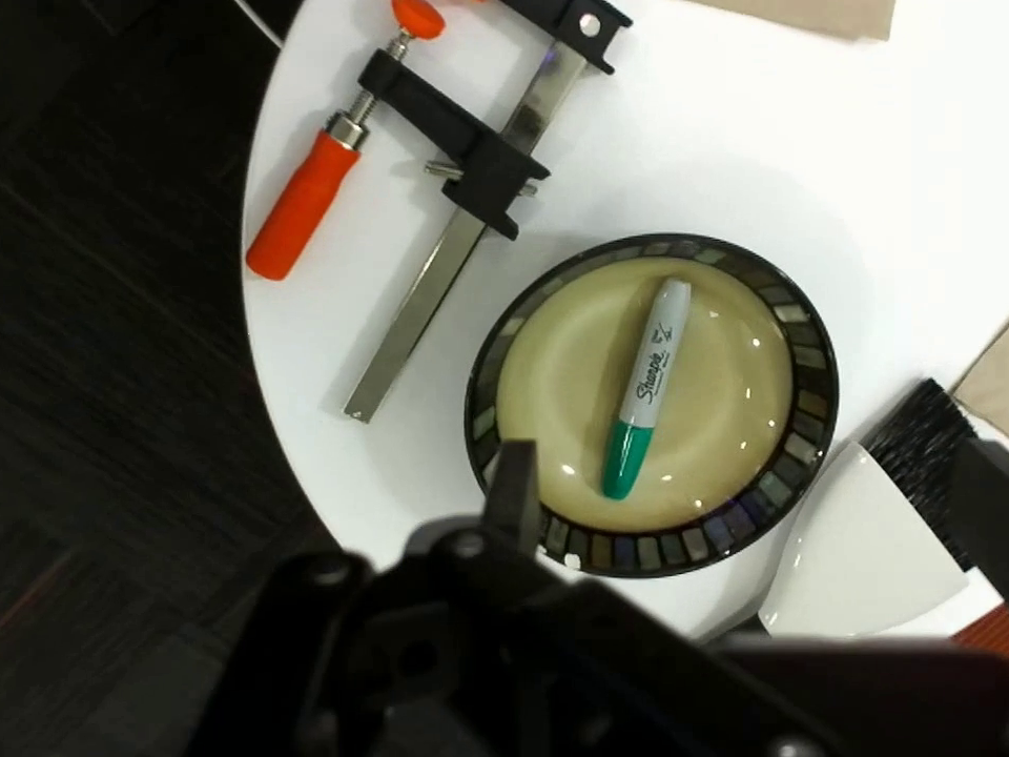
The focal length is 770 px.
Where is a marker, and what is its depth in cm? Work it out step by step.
Pixel: (640, 406)
Edges: (610, 497), (680, 280)
Span in pixels = √((680 − 610)² + (497 − 280)²) = 228 px
Actual span ≈ 12.8 cm
Distance from the camera = focal length × actual span / span in pixels = 770 × 12.8 / 228 = 43.2 cm
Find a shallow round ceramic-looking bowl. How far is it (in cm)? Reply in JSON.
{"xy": [743, 429], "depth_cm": 45.5}
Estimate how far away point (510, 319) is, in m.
0.369
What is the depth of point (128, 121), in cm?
100.0
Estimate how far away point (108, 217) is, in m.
1.039
